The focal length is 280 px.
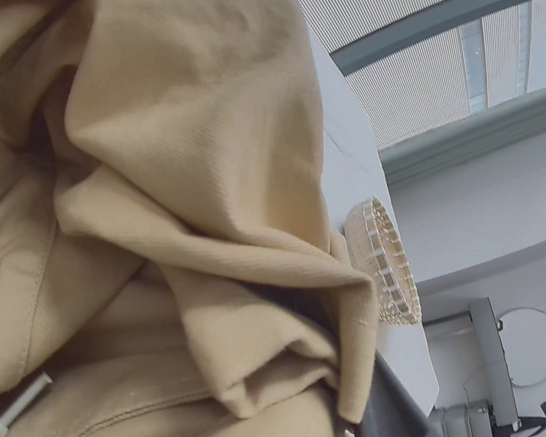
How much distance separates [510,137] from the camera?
1.425m

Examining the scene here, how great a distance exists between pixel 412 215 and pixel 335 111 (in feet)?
4.410

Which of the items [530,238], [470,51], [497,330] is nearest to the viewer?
[470,51]

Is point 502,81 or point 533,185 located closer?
point 502,81

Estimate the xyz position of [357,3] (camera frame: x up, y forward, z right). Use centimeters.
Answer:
(98.7, 100.3, 34.9)

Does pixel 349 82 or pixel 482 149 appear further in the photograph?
pixel 482 149

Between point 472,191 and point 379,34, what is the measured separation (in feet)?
4.170

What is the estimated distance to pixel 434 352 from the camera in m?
1.996

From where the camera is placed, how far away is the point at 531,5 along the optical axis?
0.747 m

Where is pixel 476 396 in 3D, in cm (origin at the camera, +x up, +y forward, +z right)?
(-155.6, 167.7, 161.4)

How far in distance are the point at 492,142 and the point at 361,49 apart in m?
1.183

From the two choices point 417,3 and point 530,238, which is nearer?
point 417,3

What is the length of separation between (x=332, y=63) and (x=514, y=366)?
2615mm

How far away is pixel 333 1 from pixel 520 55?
115.3 centimetres

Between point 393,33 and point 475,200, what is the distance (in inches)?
49.98

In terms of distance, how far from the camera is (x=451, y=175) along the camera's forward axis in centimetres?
172.7

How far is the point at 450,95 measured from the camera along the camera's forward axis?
4.378 feet

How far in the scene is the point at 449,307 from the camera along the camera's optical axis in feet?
6.685

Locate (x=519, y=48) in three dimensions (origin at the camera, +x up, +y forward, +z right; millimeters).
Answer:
(961, 975, 1345)

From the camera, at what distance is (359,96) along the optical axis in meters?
1.393

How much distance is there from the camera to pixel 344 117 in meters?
0.879

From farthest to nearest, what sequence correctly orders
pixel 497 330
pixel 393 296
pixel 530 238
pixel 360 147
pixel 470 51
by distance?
pixel 497 330
pixel 530 238
pixel 470 51
pixel 360 147
pixel 393 296

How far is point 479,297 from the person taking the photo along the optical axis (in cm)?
190.2
